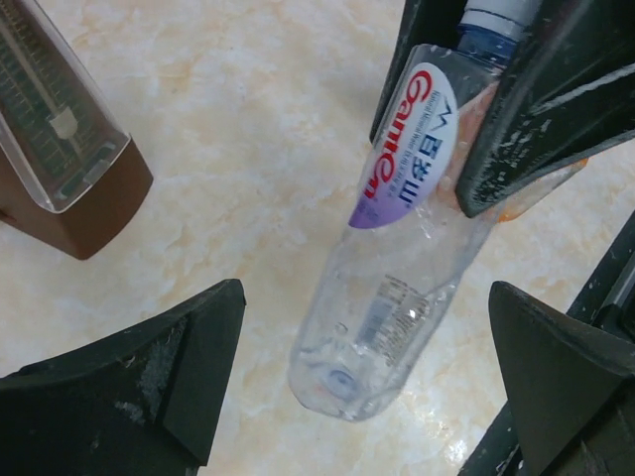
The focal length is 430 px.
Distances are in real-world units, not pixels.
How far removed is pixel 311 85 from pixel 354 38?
107mm

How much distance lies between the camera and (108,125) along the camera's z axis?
1.042ft

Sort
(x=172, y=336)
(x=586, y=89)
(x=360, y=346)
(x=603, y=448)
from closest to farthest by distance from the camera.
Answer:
(x=603, y=448), (x=172, y=336), (x=586, y=89), (x=360, y=346)

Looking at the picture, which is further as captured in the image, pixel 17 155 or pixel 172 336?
pixel 17 155

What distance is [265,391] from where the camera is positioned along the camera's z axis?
34.5 centimetres

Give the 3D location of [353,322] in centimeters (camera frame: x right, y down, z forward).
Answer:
(1.5, 3.3, 16.9)

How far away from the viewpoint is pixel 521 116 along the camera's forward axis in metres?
0.122

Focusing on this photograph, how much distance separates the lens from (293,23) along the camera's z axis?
0.515 metres

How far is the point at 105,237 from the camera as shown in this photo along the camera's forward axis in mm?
356

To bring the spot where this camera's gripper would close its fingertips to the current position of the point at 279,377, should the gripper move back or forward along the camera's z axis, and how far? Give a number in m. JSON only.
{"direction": "forward", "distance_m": 0.203}

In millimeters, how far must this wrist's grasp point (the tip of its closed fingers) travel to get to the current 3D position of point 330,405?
65

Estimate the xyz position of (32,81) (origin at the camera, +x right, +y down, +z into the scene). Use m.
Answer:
(-0.152, -0.084, 0.245)

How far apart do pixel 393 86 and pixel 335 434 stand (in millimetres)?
279

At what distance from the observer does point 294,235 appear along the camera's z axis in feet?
1.326

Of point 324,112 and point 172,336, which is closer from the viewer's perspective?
point 172,336

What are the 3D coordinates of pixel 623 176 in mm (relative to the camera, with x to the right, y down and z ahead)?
(430, -87, 556)

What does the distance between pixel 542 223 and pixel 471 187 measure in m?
0.415

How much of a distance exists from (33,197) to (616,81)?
323 millimetres

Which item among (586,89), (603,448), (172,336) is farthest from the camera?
(586,89)

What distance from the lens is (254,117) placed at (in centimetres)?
44.7

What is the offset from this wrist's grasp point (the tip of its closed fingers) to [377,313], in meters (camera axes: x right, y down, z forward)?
(0.007, 0.010, 0.015)

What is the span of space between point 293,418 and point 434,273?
0.236m

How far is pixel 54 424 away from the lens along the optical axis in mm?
65

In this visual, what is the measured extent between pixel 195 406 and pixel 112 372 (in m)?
0.040

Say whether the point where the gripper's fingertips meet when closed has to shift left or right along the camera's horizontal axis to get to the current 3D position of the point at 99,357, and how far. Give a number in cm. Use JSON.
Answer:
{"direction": "left", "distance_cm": 5.7}

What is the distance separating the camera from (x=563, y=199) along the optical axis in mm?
508

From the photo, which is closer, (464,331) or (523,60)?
(523,60)
